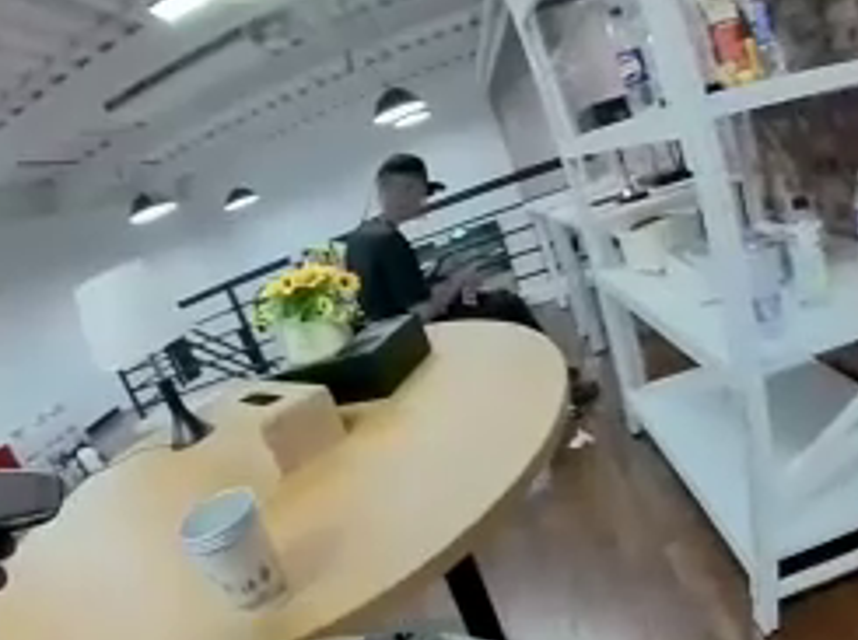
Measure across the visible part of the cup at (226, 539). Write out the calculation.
True span ≈ 9.7 cm
Endpoints: (211, 497), (250, 606)
Span in the image = √((250 - 211)² + (606 - 497)²) = 116 px
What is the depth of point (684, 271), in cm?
104.8
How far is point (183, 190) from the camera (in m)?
4.399
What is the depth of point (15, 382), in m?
4.044
